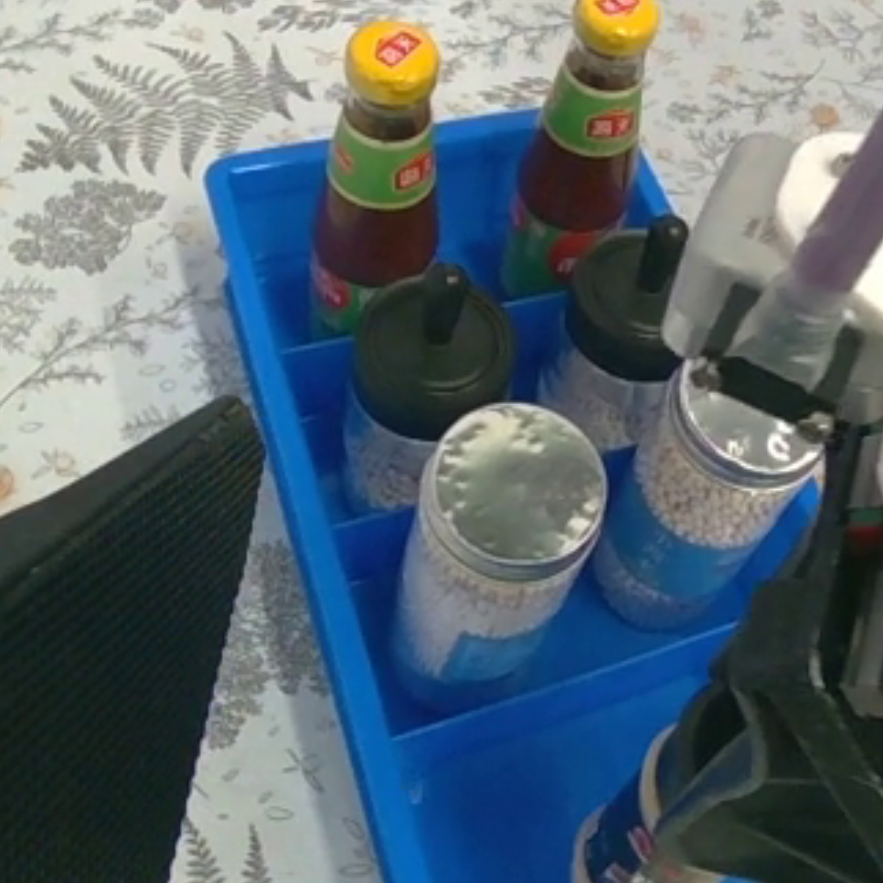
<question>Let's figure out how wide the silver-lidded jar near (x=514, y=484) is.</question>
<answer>Something like 5.4 cm.</answer>
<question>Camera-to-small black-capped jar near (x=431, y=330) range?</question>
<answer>43.2 cm.</answer>
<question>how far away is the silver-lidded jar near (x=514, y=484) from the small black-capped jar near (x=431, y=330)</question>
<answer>About 8.5 cm apart.</answer>
